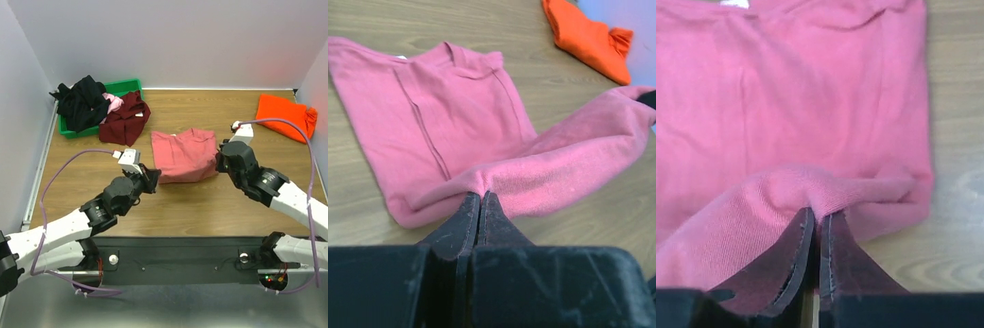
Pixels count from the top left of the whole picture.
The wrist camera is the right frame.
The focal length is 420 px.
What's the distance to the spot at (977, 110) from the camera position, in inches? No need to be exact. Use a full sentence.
The spot at (977, 110) lies at roughly 13 in from the camera.
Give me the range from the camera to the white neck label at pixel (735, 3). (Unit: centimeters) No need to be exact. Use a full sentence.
The range from the camera to the white neck label at pixel (735, 3) is 41 cm.
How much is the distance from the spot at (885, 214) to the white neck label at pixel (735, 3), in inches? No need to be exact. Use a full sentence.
From the spot at (885, 214) to the white neck label at pixel (735, 3) it is 10 in.
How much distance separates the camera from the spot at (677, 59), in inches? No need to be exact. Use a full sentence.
The spot at (677, 59) sits 16 in from the camera.
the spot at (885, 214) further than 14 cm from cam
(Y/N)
Y
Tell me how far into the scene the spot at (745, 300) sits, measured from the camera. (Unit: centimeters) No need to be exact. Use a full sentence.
The z-distance from the camera to the spot at (745, 300) is 7 cm.
